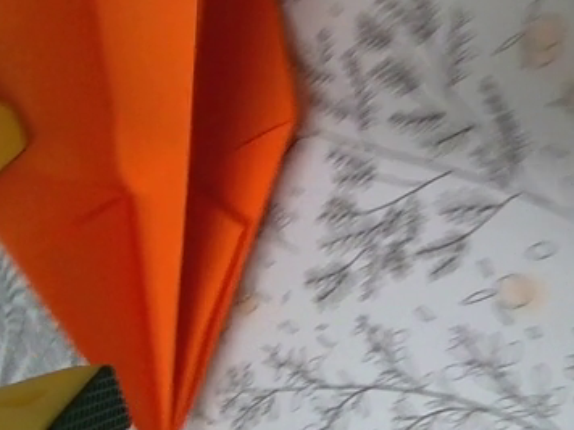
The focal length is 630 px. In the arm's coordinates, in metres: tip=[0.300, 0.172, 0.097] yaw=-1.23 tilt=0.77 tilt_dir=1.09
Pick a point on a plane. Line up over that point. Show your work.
Plane: at (144, 136)
Going straight down, the gripper lands at: (546, 311)
Offset right in the picture ≈ -0.115 m
Offset up in the picture ≈ 0.052 m
Picture right, in the arm's axes = (cos(yaw), sin(yaw)) = (cos(-1.23), sin(-1.23)) = (0.334, -0.942)
Picture up, in the arm's axes = (-sin(yaw), cos(yaw)) = (0.942, 0.334)
Move = offset right * picture right + offset up * picture up = -0.115 * (0.334, -0.942) + 0.052 * (0.942, 0.334) = (0.011, 0.126) m
New position = tip + move = (0.300, 0.172) + (0.011, 0.126) = (0.311, 0.298) m
Distance to move = sqrt(0.011^2 + 0.126^2) = 0.126 m
Lined up before the move (within 0.02 m)? 0.126 >= 0.02, so no
